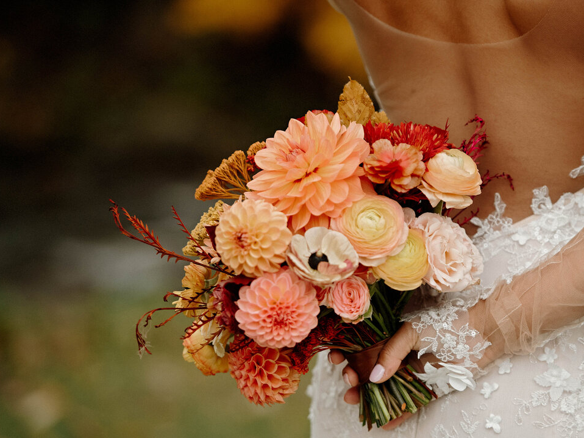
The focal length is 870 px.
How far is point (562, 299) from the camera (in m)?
0.770
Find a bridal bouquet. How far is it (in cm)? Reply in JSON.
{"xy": [322, 250], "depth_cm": 70.5}
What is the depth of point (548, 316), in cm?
77.7
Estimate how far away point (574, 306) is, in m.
0.770
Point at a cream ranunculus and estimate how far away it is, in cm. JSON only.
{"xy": [373, 228], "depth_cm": 70.9}
